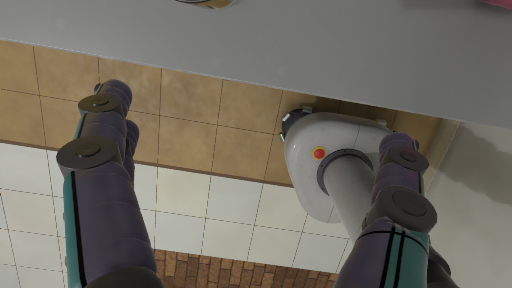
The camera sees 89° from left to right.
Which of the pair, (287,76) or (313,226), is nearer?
(287,76)

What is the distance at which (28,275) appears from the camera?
1408 mm

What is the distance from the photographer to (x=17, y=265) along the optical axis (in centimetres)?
138.2

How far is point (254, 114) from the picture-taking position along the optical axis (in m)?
1.076

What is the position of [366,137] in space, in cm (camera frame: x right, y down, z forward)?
(35.2, -2.1, 83.5)

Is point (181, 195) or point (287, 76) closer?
point (287, 76)

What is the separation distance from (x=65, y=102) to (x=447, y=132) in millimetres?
1537

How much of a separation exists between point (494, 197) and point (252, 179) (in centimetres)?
84.7

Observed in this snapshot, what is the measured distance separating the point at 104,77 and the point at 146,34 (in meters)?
0.911

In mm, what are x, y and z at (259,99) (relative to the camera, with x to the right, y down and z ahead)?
(14, -179, 1053)

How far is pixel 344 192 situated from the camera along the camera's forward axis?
69.9 centimetres

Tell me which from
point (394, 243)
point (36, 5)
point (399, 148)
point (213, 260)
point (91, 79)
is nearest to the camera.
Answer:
point (394, 243)

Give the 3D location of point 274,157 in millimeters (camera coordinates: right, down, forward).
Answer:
(81, 59, 1147)

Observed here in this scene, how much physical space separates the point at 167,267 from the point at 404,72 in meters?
1.462

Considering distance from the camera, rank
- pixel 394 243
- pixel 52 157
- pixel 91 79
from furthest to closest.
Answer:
pixel 52 157 > pixel 91 79 > pixel 394 243

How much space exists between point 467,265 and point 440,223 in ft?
0.558

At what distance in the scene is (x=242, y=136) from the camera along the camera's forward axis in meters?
1.111

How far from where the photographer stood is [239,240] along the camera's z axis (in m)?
1.315

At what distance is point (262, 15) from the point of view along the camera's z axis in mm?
257

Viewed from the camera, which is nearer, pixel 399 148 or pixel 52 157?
pixel 399 148

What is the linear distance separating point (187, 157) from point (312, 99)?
58.6 cm

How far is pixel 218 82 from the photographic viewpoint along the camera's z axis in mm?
1029

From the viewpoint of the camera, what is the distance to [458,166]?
97.4cm
